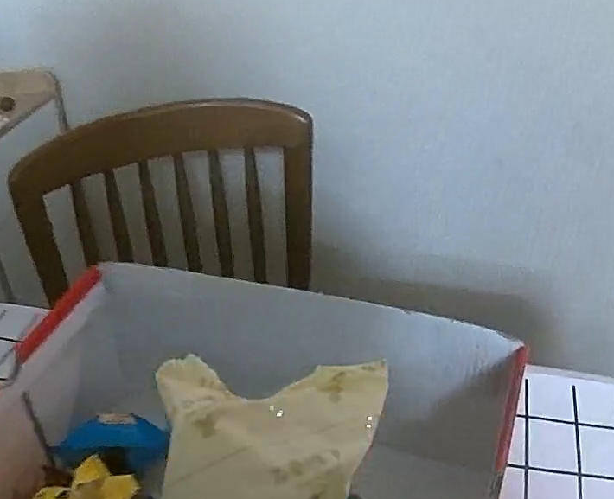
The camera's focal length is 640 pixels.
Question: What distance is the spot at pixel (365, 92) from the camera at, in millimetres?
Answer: approx. 1045 mm

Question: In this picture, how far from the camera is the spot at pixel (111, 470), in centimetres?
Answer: approx. 34.7 cm

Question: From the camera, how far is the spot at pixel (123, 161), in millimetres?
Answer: approx. 917 mm

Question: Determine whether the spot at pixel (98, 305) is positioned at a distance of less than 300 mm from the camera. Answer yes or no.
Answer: no

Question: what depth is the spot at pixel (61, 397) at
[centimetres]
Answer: approx. 38.5 cm

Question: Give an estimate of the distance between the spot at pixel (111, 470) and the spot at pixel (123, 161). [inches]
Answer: approx. 25.4 in

